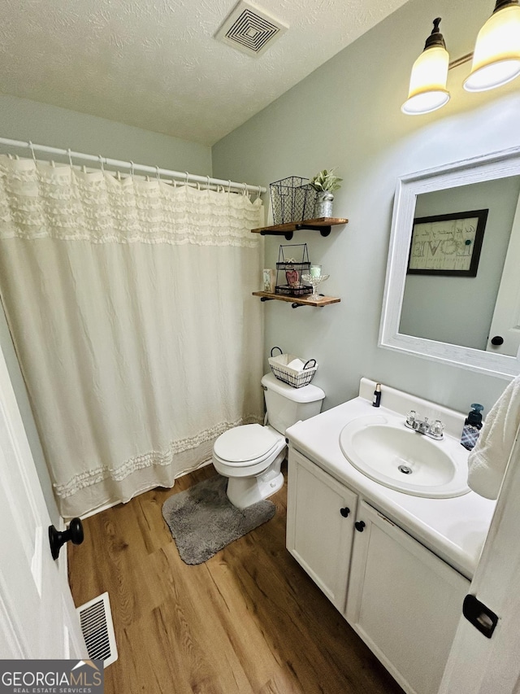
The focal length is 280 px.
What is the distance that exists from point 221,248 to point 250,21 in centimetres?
100

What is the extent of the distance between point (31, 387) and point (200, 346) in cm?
92

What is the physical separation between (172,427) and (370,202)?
1735 mm

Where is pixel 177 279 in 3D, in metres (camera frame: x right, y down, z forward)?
(-0.50, -0.41, 1.74)

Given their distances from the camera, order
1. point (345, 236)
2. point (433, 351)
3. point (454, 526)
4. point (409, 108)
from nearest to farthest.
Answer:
point (454, 526)
point (409, 108)
point (433, 351)
point (345, 236)

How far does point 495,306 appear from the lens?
988mm

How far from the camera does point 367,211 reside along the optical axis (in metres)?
1.32

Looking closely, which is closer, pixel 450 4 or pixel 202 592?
pixel 450 4

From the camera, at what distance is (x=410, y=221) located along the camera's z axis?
45.9 inches

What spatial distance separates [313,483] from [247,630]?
27.2 inches

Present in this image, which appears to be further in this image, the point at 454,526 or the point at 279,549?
the point at 279,549

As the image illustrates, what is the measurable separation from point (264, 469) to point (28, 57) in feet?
7.56

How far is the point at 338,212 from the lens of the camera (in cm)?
145

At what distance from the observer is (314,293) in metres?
1.56

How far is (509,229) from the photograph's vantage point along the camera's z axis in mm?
938

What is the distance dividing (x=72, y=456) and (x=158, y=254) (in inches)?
48.9

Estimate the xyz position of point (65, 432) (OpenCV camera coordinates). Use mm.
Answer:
(-1062, 466, 1550)

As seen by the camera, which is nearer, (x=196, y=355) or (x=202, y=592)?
(x=202, y=592)

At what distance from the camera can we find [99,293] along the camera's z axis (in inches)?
59.8

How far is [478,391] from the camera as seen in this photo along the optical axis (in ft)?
3.50

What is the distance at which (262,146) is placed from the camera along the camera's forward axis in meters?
1.80

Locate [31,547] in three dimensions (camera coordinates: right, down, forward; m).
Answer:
(-0.41, 0.36, 0.51)

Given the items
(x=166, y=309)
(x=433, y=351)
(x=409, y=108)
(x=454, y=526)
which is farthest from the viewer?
(x=166, y=309)
